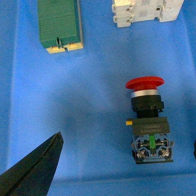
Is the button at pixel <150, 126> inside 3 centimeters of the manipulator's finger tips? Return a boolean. false
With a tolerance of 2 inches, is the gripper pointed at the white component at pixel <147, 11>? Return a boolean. false
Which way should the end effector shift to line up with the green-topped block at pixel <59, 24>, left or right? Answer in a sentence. Horizontally, the green-topped block at pixel <59, 24> is offset from the gripper to the left.
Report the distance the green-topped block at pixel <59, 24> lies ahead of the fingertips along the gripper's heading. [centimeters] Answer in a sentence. The gripper's remaining advance to be level with the green-topped block at pixel <59, 24> is 11.9 centimeters.
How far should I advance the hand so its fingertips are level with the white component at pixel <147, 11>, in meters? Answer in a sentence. Along the tool axis, the white component at pixel <147, 11> sits beyond the tool tip by 0.134 meters.
